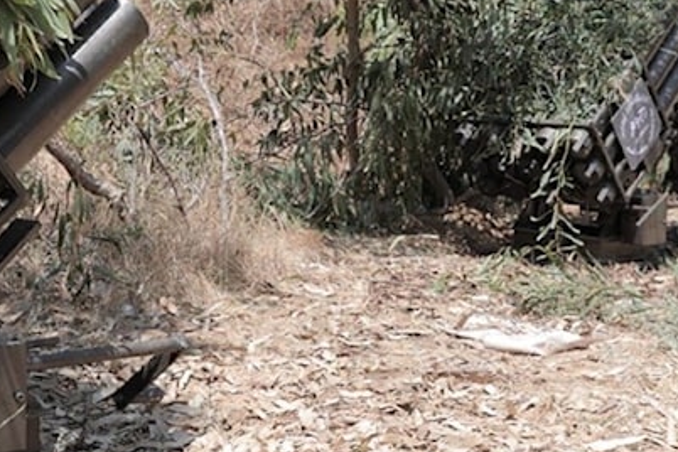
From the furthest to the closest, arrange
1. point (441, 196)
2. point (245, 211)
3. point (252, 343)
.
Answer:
point (441, 196), point (245, 211), point (252, 343)

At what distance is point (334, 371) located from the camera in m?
5.70

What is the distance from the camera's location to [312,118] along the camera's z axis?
352 inches

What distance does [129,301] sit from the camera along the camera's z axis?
6443 mm

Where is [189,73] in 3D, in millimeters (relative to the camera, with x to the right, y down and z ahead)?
(-936, -956, 8238)

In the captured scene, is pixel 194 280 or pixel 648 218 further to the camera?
pixel 648 218

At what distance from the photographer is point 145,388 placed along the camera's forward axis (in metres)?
5.15

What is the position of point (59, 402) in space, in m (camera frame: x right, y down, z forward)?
(-1.10, 0.69, 5.19)

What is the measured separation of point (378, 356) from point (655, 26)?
11.6ft

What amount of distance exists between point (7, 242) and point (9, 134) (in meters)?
0.34

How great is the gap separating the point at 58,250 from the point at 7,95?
9.12 feet

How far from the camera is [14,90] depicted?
12.9 ft

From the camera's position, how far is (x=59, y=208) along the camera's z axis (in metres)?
6.78

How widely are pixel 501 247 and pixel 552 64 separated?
1187 millimetres

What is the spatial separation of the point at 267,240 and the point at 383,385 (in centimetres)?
198

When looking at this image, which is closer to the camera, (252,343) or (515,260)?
(252,343)

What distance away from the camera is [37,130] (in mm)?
3913

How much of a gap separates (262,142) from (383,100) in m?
0.89

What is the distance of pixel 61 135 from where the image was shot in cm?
752

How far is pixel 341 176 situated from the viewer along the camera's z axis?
8814mm

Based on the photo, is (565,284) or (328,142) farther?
(328,142)

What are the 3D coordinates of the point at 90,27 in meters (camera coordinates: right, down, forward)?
(-0.77, -0.61, 4.03)

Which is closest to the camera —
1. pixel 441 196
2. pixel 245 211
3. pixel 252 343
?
pixel 252 343
